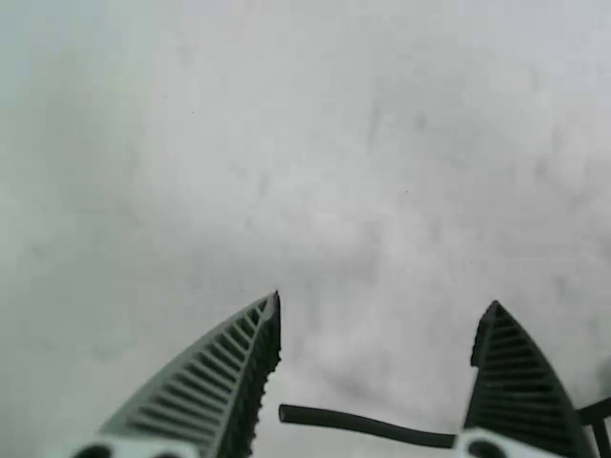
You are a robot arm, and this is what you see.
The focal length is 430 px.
1. The surface at (539, 220) is less than 10 cm from camera, true?
No.
2. Can you estimate how far the surface at (561, 301) is from the surface at (391, 434)?
7.3 cm.
3. Judge whether the surface at (561, 301) lies more than 30 cm away from the camera.
No.
4. How much distance separates the camera from the surface at (151, 301)?
15.9 cm.
5. Guess how far the surface at (399, 68) is from the lens.
15.9 cm.
6. What is the depth value of the surface at (60, 350)?
16.0 cm.
